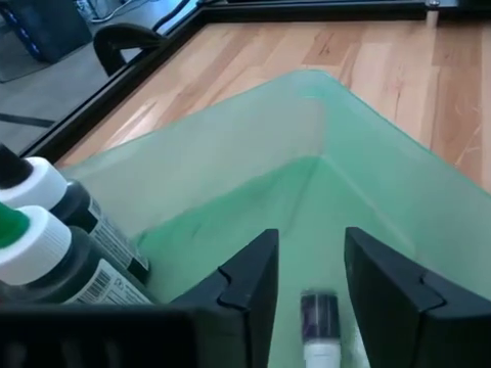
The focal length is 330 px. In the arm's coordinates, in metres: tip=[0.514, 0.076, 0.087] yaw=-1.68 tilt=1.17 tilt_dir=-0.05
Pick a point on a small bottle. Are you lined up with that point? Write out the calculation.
Small bottle: at (318, 326)
Going straight down, the gripper lands at: (325, 328)
Error right in the image ≈ -0.003 m
Error up in the image ≈ 0.001 m
Image right, in the arm's axes = (cos(yaw), sin(yaw)) = (cos(-1.68), sin(-1.68)) = (-0.109, -0.994)
Image up, in the arm's axes = (-sin(yaw), cos(yaw)) = (0.994, -0.109)
Move = error right × image right + error up × image up = -0.003 × (-0.109, -0.994) + 0.001 × (0.994, -0.109) = (0.001, 0.003) m
Target = tip + move = (0.514, 0.076) + (0.001, 0.003) = (0.515, 0.079) m
Length of the move = √(0.001² + 0.003²) = 0.003 m
Lined up (within 0.02 m)? 0.003 < 0.02, so yes
